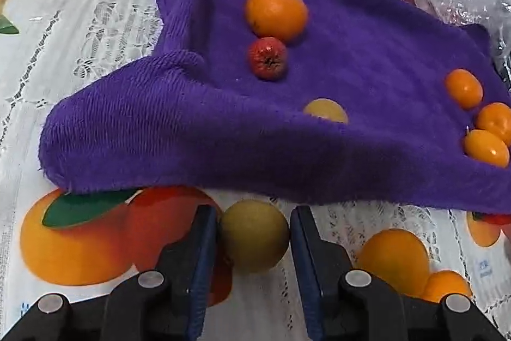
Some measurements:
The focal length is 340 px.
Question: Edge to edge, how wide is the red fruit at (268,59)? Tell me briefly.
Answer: The red fruit at (268,59): about 2.1 cm.

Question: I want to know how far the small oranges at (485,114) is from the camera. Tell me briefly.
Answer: 24.3 cm or so.

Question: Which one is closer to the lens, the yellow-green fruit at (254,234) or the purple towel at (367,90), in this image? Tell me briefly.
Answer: the yellow-green fruit

